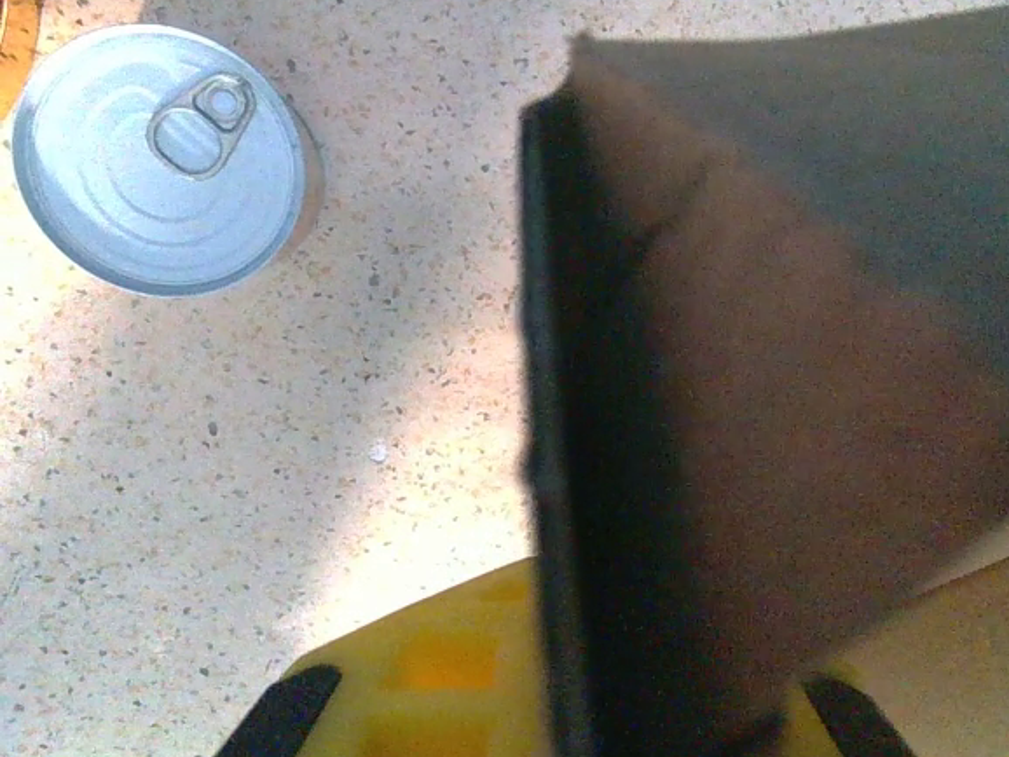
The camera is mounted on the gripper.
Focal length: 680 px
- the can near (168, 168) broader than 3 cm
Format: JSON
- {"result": true}
